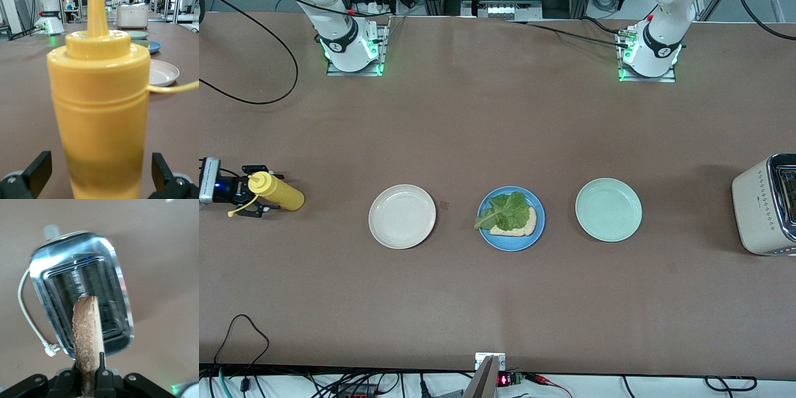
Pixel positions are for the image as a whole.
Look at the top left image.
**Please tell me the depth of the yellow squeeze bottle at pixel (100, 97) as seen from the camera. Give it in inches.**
3.8

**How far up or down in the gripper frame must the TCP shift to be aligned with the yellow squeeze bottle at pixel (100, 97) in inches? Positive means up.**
2.6

